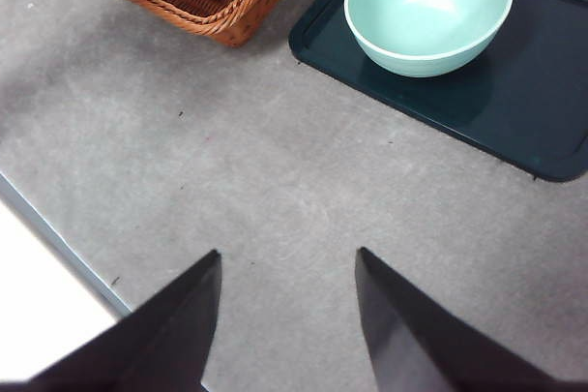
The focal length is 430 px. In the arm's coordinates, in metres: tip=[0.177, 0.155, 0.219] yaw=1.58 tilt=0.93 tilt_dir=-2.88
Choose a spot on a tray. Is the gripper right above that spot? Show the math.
Tray: pixel (520, 112)
Going straight down, the gripper lands at: (376, 346)
Error right in the image ≈ 0.121 m
Error up in the image ≈ 0.159 m
Image right, in the arm's axes = (cos(yaw), sin(yaw)) = (cos(1.58), sin(1.58)) = (-0.009, 1.000)
Image up, in the arm's axes = (-sin(yaw), cos(yaw)) = (-1.000, -0.009)
Move = error right × image right + error up × image up = 0.121 × (-0.009, 1.000) + 0.159 × (-1.000, -0.009) = (-0.160, 0.120) m
Target = tip + move = (0.177, 0.155) + (-0.160, 0.120) = (0.017, 0.275) m
Length of the move = √((-0.160)² + 0.120²) = 0.200 m
Lined up (within 0.02 m)? 0.200 ≥ 0.02, so no
